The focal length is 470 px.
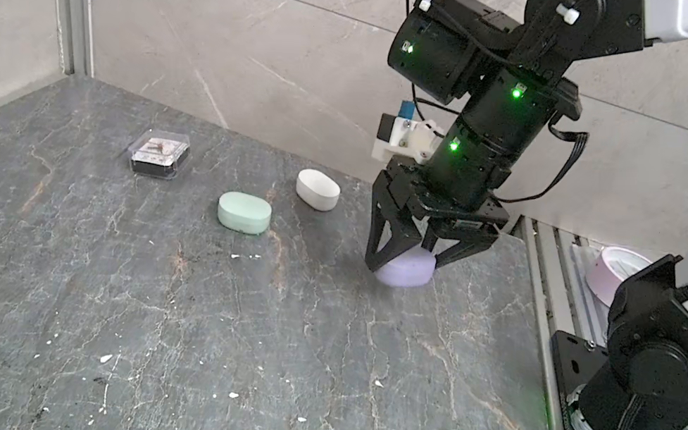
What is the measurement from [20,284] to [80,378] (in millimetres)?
112

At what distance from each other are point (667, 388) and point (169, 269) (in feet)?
1.360

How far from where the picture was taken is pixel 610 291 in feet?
1.918

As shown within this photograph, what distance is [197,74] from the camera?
28.29 inches

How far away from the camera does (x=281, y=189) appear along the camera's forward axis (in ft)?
1.986

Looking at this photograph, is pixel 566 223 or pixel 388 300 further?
pixel 566 223

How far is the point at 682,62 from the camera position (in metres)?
0.577

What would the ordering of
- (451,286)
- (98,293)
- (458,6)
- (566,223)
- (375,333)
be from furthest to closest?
(566,223), (451,286), (375,333), (98,293), (458,6)

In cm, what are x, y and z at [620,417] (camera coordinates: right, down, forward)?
(21.7, 15.1, 40.3)

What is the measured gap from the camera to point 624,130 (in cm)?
62.6

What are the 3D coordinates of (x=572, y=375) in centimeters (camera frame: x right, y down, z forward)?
(21.6, 14.3, 48.0)

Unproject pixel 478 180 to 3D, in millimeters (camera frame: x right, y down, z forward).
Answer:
(104, -26, 387)

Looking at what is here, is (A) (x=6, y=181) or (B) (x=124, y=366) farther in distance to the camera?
(A) (x=6, y=181)

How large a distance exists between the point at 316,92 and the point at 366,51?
9.2 centimetres

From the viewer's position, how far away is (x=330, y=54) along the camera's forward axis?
0.658 meters

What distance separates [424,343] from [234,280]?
19.5 centimetres

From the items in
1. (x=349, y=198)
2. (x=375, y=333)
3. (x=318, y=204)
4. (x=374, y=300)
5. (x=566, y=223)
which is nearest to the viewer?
(x=375, y=333)

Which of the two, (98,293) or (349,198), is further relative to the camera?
(349,198)

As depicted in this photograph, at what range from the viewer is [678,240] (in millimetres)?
685

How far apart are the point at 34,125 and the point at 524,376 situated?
0.627m

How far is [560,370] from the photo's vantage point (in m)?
0.484

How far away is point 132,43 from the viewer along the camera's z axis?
0.716 m

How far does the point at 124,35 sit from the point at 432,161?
1.849 ft
